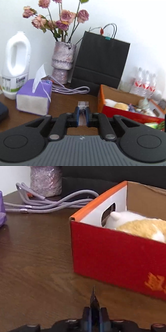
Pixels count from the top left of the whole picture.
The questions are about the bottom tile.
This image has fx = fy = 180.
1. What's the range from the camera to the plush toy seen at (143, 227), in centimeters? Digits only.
18
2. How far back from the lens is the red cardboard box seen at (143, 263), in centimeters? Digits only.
17
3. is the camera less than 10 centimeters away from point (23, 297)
No
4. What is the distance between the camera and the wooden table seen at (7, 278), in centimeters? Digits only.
22
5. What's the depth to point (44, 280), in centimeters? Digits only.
21
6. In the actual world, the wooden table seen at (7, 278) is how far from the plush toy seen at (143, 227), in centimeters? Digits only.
17
